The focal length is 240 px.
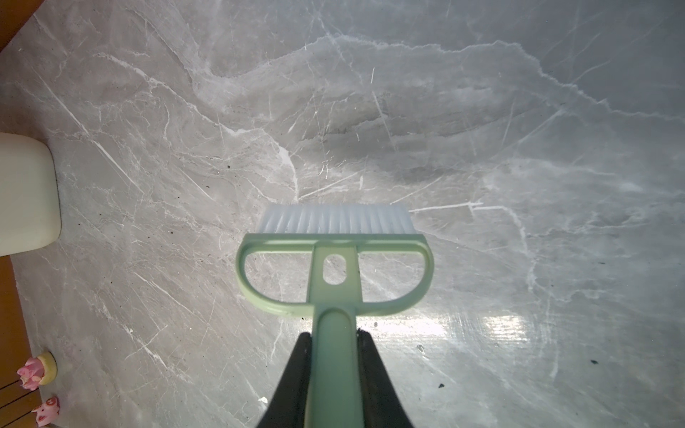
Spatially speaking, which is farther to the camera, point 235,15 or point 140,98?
point 140,98

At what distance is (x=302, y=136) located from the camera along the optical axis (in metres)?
0.230

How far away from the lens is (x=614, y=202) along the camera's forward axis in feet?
0.494

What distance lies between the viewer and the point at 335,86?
0.700 feet

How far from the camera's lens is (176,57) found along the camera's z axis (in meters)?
0.283

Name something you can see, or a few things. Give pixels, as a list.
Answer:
- green brush (334,259)

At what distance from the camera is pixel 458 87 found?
0.178 metres

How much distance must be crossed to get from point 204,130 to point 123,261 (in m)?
0.245

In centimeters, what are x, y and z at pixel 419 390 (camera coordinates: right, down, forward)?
(7.4, 14.9, 20.8)

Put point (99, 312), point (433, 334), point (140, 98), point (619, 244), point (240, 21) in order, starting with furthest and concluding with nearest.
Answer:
1. point (99, 312)
2. point (140, 98)
3. point (240, 21)
4. point (433, 334)
5. point (619, 244)

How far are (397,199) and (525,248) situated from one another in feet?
0.310

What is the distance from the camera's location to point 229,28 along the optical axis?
251 mm

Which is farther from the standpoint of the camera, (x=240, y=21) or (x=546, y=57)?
(x=240, y=21)

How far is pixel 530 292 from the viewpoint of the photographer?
17.2 cm

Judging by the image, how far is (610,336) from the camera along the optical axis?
15.7 centimetres

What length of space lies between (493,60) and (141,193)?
416 millimetres

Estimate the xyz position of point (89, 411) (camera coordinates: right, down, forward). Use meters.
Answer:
(-0.454, 0.355, 0.444)

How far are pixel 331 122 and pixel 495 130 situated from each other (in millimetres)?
128
